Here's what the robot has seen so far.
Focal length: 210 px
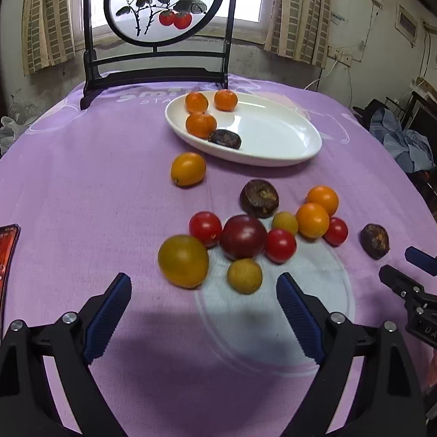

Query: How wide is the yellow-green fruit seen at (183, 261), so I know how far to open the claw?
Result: 38 mm
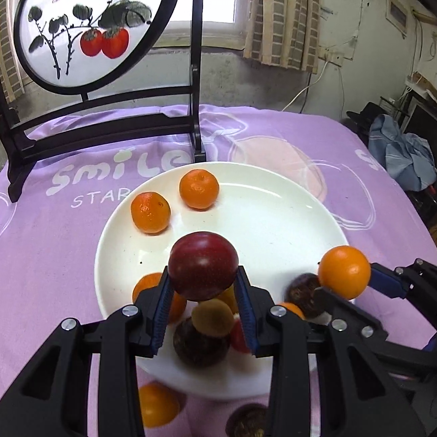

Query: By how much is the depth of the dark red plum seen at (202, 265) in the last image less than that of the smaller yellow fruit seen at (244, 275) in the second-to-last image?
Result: 51 mm
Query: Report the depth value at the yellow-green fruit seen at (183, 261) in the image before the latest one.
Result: 143 mm
